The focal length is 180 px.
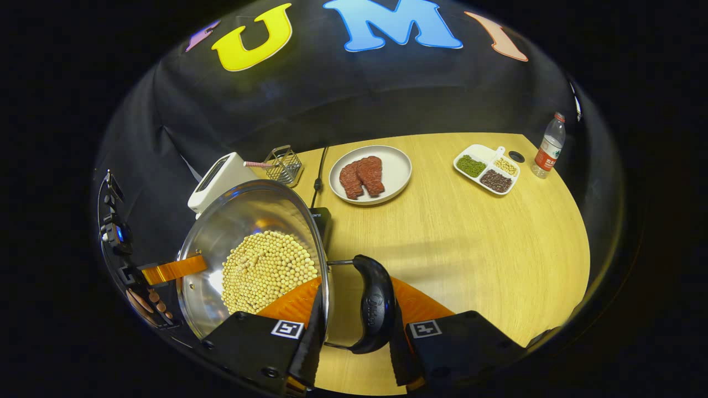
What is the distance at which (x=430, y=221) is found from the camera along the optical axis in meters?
0.33

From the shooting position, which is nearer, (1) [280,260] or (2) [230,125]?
(1) [280,260]

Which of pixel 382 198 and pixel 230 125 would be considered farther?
pixel 230 125

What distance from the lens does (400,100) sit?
437 mm

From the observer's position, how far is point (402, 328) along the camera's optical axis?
0.07m

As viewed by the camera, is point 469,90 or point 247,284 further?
point 469,90

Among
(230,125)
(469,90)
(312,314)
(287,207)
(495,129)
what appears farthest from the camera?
(230,125)

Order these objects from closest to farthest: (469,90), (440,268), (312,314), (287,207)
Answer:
(312,314) → (287,207) → (440,268) → (469,90)

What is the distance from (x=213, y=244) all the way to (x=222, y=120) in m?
0.60

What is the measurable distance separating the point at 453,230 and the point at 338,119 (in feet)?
1.62

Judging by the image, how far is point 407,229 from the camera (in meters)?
0.33

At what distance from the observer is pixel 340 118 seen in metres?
0.51

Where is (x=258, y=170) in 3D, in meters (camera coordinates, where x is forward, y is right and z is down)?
(0.646, -0.404, -0.155)

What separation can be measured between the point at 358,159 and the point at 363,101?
0.693 ft

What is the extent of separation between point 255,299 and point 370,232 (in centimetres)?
25.3

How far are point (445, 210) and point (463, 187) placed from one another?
3.46 inches

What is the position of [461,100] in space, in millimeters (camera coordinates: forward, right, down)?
(389, 331, -367)

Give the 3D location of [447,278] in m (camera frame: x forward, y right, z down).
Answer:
(0.245, 0.156, 0.145)

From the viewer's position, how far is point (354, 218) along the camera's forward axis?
386mm

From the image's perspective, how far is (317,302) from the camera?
0.304 feet

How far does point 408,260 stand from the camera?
0.29 metres

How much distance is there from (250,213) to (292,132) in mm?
472

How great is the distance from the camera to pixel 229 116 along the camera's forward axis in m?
0.48
